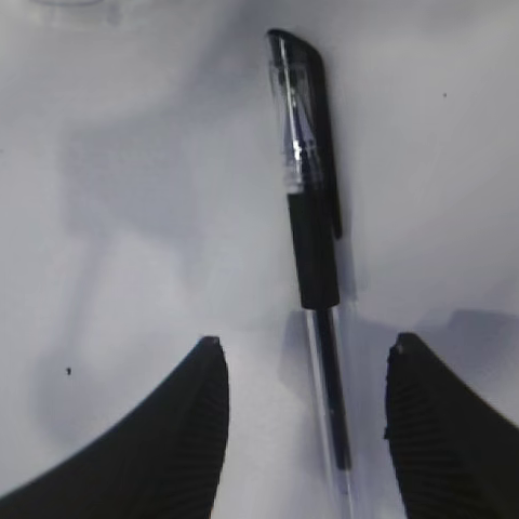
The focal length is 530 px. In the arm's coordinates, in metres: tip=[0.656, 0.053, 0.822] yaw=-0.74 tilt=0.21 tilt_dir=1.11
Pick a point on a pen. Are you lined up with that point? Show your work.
Pen: at (314, 243)
Spot straight below the gripper: (308, 319)
Error right in the image ~ 0.002 m
Error up in the image ~ 0.022 m
Image right, in the arm's axes = (cos(yaw), sin(yaw)) = (cos(-0.74), sin(-0.74)) = (0.738, -0.674)
Image up, in the arm's axes = (-sin(yaw), cos(yaw)) = (0.674, 0.738)
Move = error right * image right + error up * image up = 0.002 * (0.738, -0.674) + 0.022 * (0.674, 0.738) = (0.016, 0.015) m
Goal = tip + move = (0.656, 0.053) + (0.016, 0.015) = (0.672, 0.068) m
Distance to move = sqrt(0.016**2 + 0.015**2) = 0.022 m
Lined up (within 0.02 m)? 0.022 >= 0.02, so no
